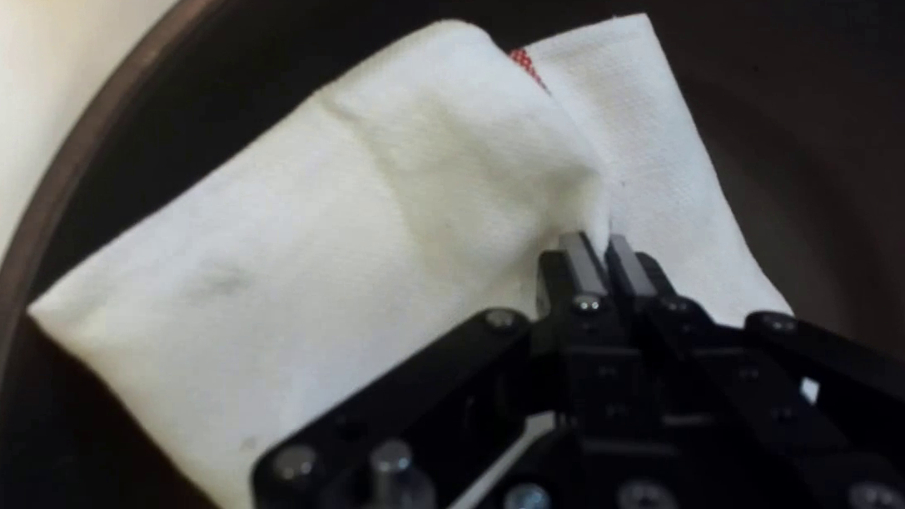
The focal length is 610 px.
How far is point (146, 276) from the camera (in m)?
0.145
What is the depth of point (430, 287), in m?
0.168
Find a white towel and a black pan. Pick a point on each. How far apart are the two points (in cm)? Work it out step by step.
White towel: at (369, 228), depth: about 16.4 cm
Black pan: at (832, 22), depth: about 19.2 cm
Difference in the image plane: about 15.4 cm
Depth difference = 19.2 - 16.4 = 2.8 cm
Total distance = sqrt(difference in the image plane^2 + depth difference^2) = sqrt(15.4^2 + 2.8^2) = 15.7 cm
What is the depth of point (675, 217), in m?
0.181
